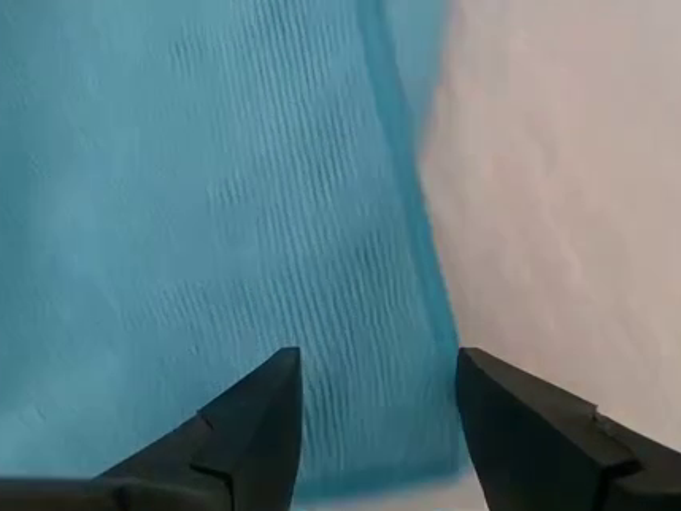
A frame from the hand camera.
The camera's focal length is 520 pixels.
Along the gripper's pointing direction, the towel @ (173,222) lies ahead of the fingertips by 4.7 cm.
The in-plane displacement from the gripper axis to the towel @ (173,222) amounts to 5.7 cm left and 2.3 cm up.
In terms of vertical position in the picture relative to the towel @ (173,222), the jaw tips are further down.
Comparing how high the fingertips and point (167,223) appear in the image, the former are lower.
